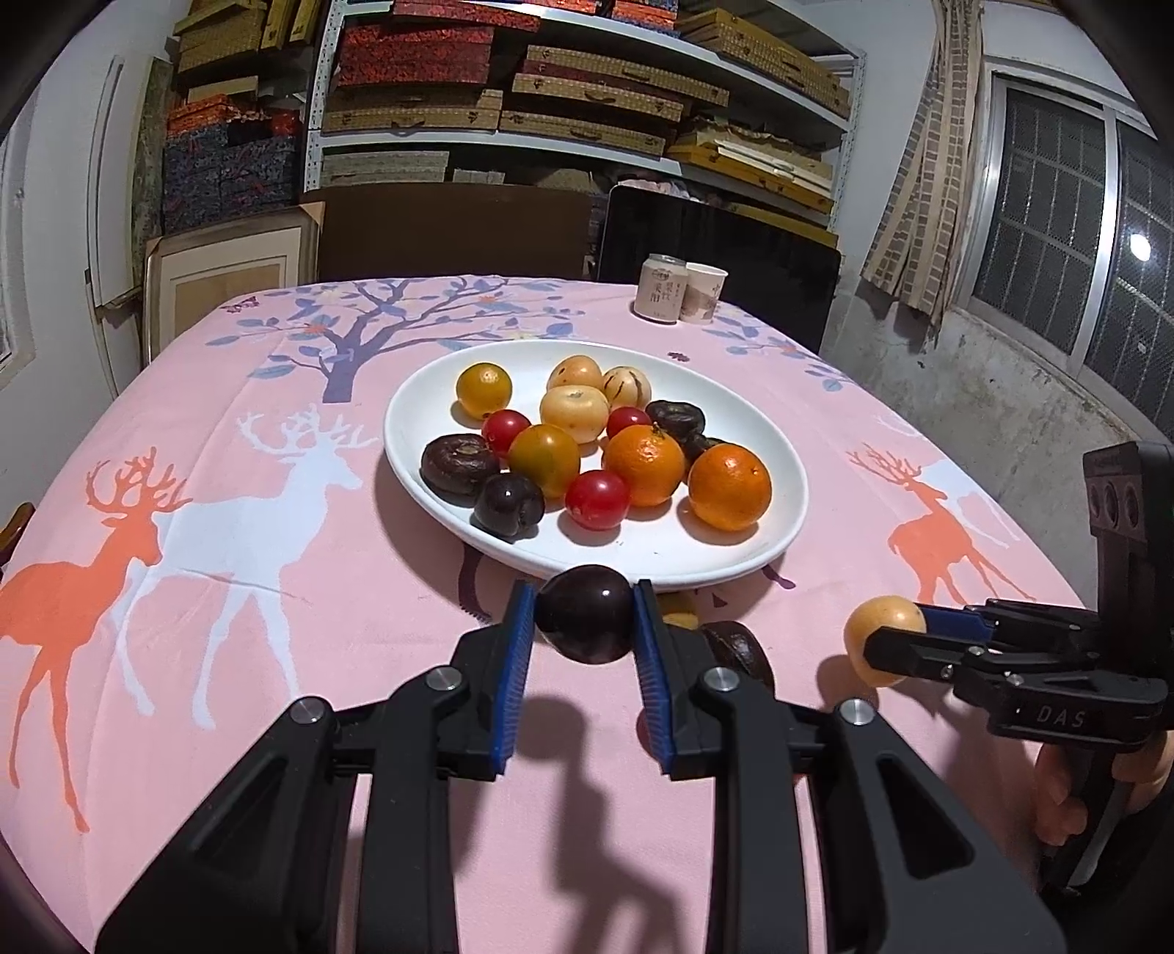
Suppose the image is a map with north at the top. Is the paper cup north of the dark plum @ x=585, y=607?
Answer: Yes
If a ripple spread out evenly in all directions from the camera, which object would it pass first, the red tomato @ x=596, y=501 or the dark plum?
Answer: The dark plum
